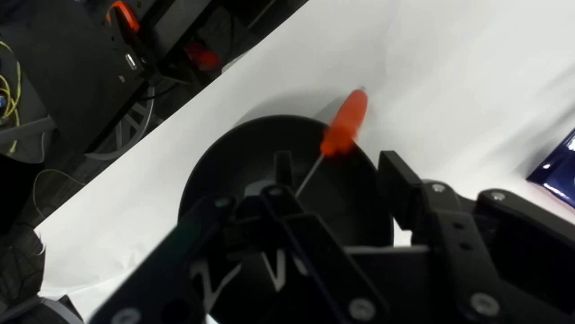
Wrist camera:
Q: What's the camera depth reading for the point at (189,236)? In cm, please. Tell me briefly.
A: 9.9 cm from the camera.
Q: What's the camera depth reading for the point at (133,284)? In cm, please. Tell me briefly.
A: 8.1 cm from the camera.
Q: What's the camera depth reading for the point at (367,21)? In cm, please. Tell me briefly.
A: 31.1 cm from the camera.
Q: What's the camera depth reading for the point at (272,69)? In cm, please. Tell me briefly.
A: 34.8 cm from the camera.
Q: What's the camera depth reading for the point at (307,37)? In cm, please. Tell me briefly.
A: 33.3 cm from the camera.
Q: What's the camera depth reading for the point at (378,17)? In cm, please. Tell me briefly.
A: 30.8 cm from the camera.
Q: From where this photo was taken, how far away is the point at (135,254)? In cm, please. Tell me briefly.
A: Maybe 41.9 cm.
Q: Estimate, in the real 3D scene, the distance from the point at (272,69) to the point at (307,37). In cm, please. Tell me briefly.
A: Around 4.8 cm.
